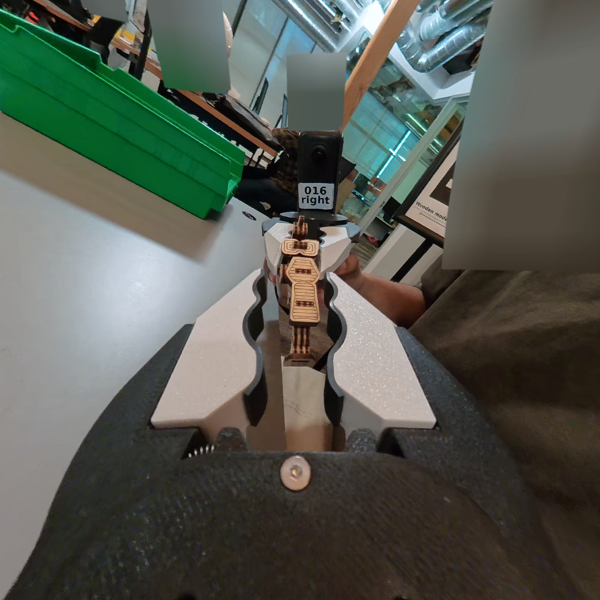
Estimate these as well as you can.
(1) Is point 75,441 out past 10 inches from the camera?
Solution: no
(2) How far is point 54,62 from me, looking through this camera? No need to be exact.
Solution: Roughly 11 inches from the viewpoint.
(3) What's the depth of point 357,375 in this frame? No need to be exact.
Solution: Point 357,375 sits about 3 inches away.
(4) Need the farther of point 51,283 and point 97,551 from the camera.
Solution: Point 51,283 is further.
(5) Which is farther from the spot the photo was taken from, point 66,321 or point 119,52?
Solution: Point 119,52 lies farther out.
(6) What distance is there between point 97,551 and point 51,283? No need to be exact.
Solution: roughly 8 inches
